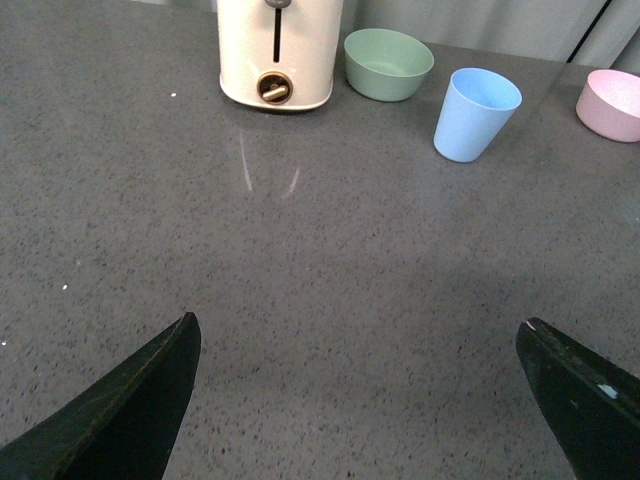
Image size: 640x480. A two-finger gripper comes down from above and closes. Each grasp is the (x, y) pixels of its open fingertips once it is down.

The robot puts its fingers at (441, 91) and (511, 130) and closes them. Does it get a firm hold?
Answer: Yes

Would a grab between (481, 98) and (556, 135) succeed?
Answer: No

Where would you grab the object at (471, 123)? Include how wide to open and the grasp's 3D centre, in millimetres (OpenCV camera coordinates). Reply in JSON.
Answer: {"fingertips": [[436, 96], [514, 125]], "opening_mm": 90, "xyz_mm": [171, -148, 436]}

